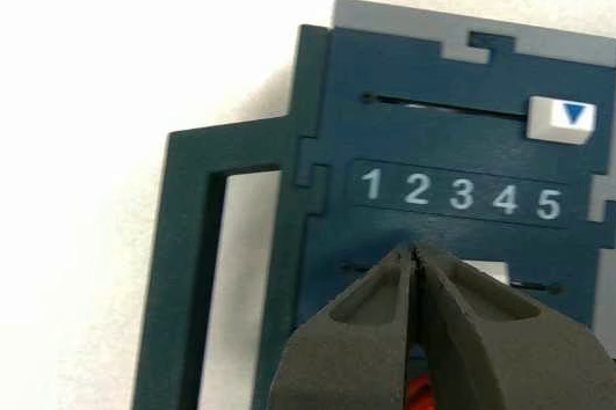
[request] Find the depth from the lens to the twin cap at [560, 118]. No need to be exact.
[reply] 15 centimetres.
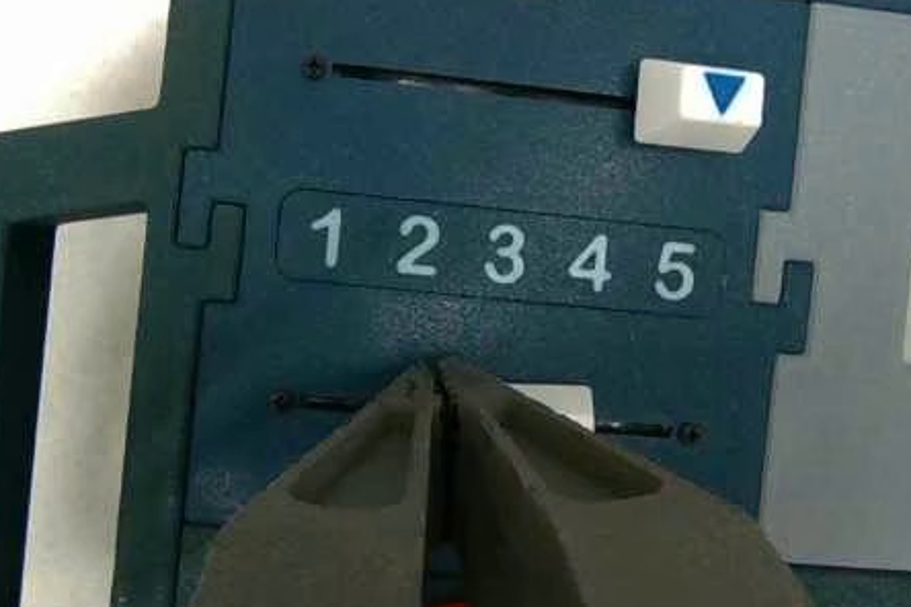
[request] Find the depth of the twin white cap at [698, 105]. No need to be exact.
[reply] 14 centimetres.
